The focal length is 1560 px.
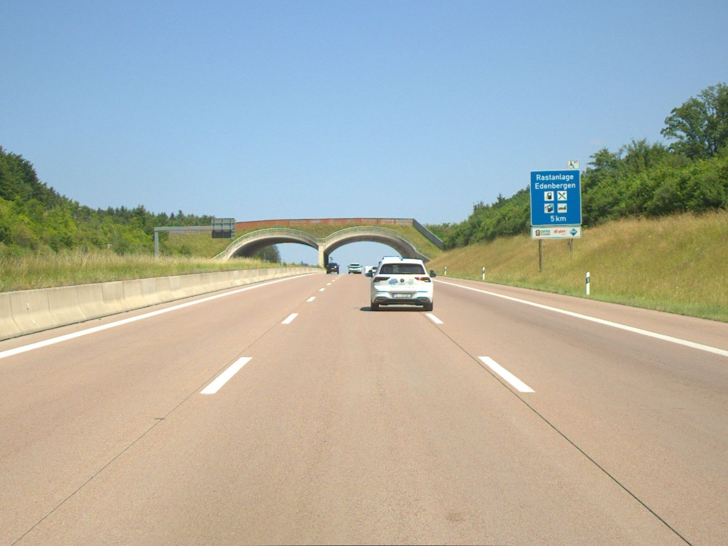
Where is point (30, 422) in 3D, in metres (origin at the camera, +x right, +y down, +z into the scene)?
(-3.00, 1.33, 14.02)

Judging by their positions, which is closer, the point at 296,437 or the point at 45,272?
the point at 296,437

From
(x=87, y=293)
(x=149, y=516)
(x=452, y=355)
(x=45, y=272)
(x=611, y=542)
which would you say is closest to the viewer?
(x=611, y=542)

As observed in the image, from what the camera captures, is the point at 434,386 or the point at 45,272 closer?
the point at 434,386

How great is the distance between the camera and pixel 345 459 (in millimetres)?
11432

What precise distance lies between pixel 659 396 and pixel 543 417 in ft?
9.29

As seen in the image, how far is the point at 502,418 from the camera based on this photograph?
14418mm

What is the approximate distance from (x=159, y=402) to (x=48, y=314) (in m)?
15.7

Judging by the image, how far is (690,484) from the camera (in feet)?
34.1

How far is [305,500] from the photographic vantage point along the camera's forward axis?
9.65 m

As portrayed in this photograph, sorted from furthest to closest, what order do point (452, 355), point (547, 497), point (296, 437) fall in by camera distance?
1. point (452, 355)
2. point (296, 437)
3. point (547, 497)

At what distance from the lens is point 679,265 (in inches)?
2673

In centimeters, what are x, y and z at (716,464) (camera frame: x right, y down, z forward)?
(257, 139, 1138)

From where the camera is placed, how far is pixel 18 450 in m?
11.9

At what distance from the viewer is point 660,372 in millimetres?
20043

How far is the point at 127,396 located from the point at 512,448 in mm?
5619

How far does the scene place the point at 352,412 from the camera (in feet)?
48.9

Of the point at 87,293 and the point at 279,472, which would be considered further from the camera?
the point at 87,293

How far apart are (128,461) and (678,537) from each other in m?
4.51

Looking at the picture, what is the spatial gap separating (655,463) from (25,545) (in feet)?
16.7

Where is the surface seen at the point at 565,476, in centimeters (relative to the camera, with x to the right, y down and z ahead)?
(138, 138, 1069)

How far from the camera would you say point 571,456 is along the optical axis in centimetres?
1179

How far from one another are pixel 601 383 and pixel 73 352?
8755 mm
